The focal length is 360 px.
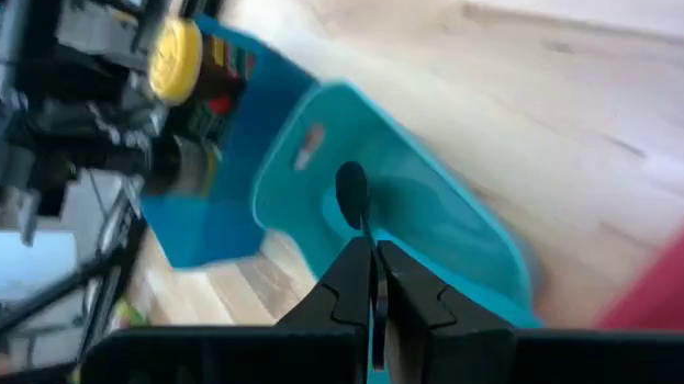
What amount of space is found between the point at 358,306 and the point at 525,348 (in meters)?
0.034

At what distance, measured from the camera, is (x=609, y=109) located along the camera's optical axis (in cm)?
15.6

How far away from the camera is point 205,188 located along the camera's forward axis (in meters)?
0.264

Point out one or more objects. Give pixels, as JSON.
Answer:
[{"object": "dark spoon", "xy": [354, 196]}]

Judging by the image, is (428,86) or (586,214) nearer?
(586,214)

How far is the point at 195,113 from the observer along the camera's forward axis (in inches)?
9.91

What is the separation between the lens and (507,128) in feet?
0.606

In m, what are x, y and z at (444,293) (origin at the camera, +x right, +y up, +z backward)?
(0.020, -0.020, -0.070)

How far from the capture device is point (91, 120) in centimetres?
41.4

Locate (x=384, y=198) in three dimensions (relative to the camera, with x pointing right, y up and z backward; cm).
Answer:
(2.7, -0.4, -22.8)

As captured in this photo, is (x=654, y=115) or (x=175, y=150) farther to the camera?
(x=175, y=150)

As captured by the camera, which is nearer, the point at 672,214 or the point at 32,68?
the point at 672,214

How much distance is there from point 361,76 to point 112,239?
471mm

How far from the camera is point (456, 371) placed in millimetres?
48

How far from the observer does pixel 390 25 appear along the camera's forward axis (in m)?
0.245

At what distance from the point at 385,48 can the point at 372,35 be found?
0.018 meters

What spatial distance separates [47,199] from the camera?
2.804 feet

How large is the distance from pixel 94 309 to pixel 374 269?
62.1 cm
